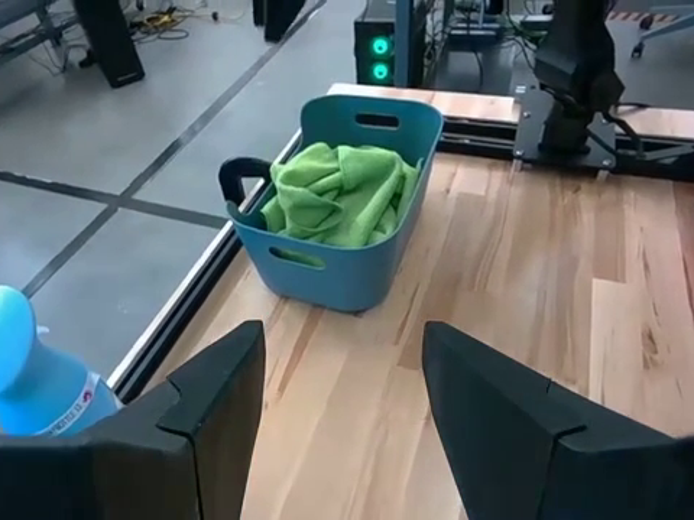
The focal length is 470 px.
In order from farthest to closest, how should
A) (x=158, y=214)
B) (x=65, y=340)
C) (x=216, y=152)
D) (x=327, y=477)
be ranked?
(x=216, y=152) > (x=158, y=214) > (x=65, y=340) > (x=327, y=477)

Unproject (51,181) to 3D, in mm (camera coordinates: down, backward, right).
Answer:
(-404, -2267, -1514)

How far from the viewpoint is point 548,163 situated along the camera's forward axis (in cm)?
66.3

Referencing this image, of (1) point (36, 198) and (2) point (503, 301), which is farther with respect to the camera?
(1) point (36, 198)

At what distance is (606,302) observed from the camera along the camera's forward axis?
0.515m

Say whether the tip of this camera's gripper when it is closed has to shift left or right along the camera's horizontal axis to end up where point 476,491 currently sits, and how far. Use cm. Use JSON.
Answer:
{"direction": "right", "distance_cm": 2.2}

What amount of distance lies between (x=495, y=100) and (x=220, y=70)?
2.723 meters

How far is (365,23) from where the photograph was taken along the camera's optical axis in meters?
2.098

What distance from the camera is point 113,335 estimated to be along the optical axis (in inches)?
61.28

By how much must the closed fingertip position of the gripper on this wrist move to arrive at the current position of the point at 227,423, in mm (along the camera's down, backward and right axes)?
(5, 40, -19)

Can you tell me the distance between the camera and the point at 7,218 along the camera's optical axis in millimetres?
2070

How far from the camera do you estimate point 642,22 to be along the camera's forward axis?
3.002 metres

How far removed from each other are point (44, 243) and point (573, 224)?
2.079 meters

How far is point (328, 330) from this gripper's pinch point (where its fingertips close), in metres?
0.403

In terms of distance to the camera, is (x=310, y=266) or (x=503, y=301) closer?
(x=310, y=266)

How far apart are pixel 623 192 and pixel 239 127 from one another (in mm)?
2239

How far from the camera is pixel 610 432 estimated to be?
0.063 m

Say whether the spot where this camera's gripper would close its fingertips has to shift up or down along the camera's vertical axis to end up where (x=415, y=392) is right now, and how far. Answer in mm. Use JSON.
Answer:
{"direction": "down", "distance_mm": 107}

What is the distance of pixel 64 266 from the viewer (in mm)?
1817

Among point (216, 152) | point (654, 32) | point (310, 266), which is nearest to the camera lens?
point (310, 266)

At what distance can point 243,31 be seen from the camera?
3542mm

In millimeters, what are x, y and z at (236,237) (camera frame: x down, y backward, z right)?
(-29, -605, -146)

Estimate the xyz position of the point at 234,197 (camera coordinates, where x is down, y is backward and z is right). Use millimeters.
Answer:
(-96, -708, -173)

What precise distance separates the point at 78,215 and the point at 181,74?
149.3 centimetres

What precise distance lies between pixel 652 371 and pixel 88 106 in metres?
3.255

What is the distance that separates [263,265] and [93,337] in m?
1.351

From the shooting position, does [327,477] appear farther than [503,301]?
No
